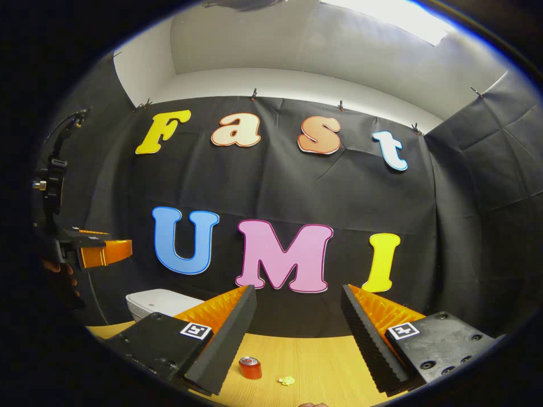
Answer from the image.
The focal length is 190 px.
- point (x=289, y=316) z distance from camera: 23 in.
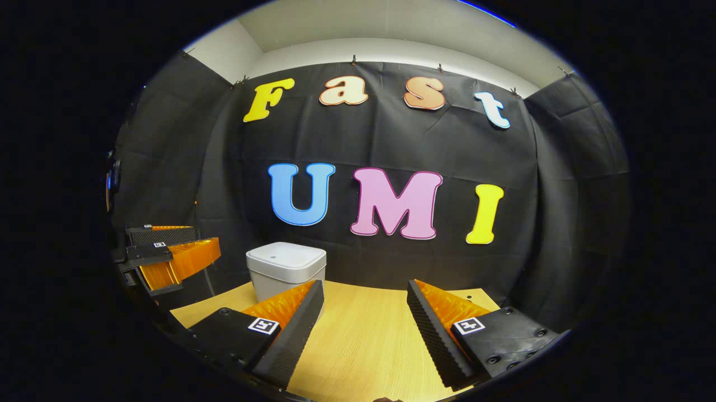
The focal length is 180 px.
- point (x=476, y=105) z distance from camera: 24 in.
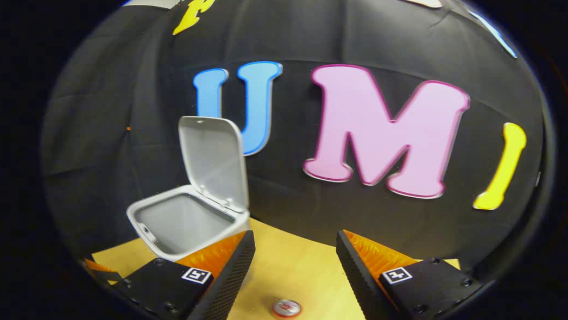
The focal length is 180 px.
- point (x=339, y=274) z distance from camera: 16 in.
